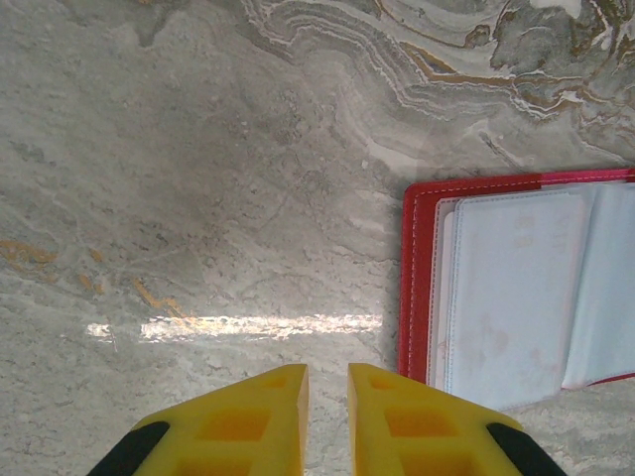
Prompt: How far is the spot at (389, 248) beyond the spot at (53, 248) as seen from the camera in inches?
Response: around 1.1 inches

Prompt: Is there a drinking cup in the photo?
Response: No, there isn't one.

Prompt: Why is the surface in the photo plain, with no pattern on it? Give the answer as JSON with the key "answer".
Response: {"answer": "The surface isn't plain; it has a marbled pattern with streaks and swirls."}

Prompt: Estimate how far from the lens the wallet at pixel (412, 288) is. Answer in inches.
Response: around 5.5 inches

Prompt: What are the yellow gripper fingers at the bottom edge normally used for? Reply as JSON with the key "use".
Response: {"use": "gripping and holding objects"}

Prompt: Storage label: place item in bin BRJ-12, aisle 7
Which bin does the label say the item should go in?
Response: BRJ-12

